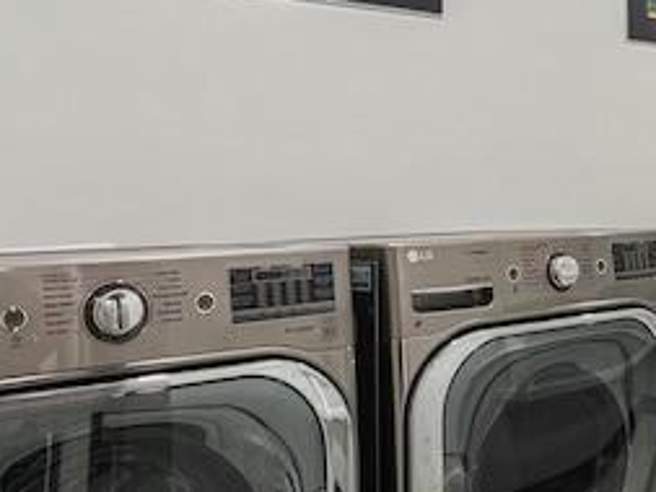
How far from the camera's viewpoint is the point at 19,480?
112 cm

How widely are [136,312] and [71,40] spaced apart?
3.20ft

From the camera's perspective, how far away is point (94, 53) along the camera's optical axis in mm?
1955

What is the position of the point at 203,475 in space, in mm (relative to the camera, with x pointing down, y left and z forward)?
(324, 168, 1215)

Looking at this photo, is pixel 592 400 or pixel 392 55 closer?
pixel 592 400

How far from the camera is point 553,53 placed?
256 cm

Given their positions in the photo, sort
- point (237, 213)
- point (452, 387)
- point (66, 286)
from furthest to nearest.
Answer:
point (237, 213), point (452, 387), point (66, 286)

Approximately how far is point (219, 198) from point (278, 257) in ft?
2.60

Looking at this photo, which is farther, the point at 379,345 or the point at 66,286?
the point at 379,345

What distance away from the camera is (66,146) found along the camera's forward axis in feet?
6.34

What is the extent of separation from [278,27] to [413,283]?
3.28 ft

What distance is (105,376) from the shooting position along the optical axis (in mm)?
1161

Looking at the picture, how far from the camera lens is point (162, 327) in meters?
1.20

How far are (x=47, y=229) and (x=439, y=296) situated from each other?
3.06 feet

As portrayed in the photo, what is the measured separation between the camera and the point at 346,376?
4.35 feet

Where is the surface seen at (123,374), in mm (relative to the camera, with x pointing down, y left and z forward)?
(171, 263, 1167)

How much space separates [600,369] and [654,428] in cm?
21

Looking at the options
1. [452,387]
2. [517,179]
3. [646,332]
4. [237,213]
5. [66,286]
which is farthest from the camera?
[517,179]

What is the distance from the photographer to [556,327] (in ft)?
4.93

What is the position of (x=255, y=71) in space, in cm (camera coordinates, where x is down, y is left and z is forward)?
(-43, 17, 211)

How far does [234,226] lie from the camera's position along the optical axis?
2084 millimetres

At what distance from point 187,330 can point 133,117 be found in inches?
35.9
